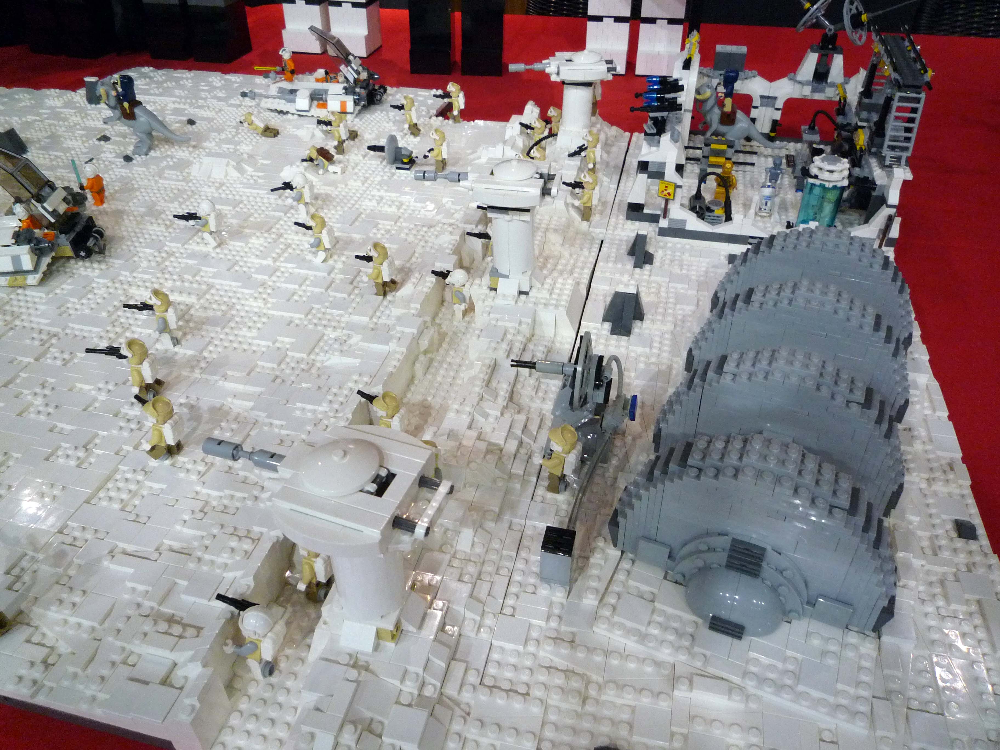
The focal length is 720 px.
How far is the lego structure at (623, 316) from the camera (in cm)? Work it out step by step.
Edges: (623, 291), (623, 336)
Actual size ≈ 3.5 cm
Size in pixels = 336 - 291 = 45 px
Distance from the camera = focal length * actual size / size in pixels = 720 * 3.5 / 45 = 56.0 cm
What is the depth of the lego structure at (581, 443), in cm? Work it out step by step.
Edges: (539, 360), (569, 586)
Actual size ≈ 13.3 cm
Size in pixels = sqrt((569 - 539)^2 + (586 - 360)^2) = 228 px
Distance from the camera = focal length * actual size / size in pixels = 720 * 13.3 / 228 = 42.0 cm
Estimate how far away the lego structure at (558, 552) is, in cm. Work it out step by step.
Edges: (560, 528), (553, 583)
Actual size ≈ 3.0 cm
Size in pixels = sqrt((560 - 553)^2 + (583 - 528)^2) = 55 px
Distance from the camera = focal length * actual size / size in pixels = 720 * 3.0 / 55 = 39.3 cm
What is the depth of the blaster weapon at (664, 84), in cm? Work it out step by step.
Edges: (646, 85), (683, 85)
Actual size ≈ 4.1 cm
Size in pixels = 683 - 646 = 37 px
Distance from the camera = focal length * actual size / size in pixels = 720 * 4.1 / 37 = 79.8 cm
